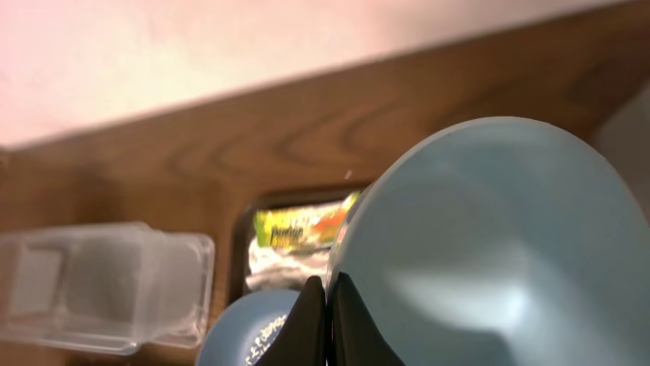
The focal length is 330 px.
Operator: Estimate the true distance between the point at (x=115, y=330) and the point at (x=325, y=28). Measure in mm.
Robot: 509
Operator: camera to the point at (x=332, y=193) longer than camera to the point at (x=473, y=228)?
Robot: yes
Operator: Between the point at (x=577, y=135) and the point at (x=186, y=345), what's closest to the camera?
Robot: point at (x=577, y=135)
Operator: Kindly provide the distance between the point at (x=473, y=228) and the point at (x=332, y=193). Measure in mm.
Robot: 264
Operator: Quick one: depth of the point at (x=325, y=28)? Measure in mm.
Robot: 378
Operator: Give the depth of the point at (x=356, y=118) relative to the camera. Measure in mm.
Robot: 415
